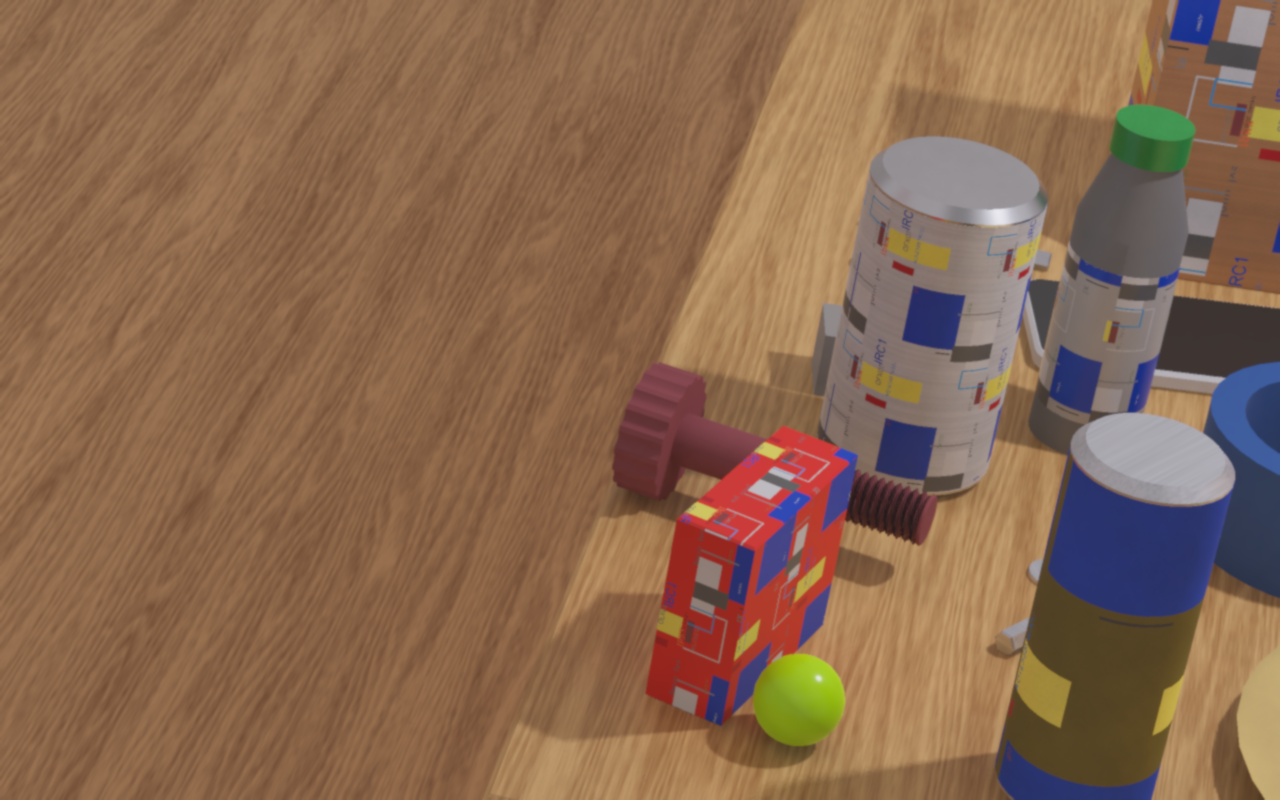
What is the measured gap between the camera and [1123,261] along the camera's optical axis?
1.468m

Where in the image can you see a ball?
(798, 700)

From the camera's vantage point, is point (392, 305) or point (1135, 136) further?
point (392, 305)

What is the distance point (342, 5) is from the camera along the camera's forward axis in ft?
10.910

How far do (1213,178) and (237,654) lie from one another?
987 millimetres

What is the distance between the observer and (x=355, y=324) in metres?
2.845

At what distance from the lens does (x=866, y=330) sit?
56.63 inches

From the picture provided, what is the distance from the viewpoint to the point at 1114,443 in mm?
1245

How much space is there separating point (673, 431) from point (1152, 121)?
8.59 inches

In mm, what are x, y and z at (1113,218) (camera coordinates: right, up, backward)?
(177, 68, -1465)

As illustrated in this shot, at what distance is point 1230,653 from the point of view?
1403mm

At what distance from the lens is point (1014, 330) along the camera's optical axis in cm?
144.4

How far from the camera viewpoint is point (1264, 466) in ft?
4.679

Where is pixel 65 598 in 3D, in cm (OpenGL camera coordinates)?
(-36.3, -12.5, -247.9)

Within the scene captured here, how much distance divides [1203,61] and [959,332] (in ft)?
0.800

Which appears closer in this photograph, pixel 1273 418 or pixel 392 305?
pixel 1273 418

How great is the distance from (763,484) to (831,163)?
41.4 centimetres
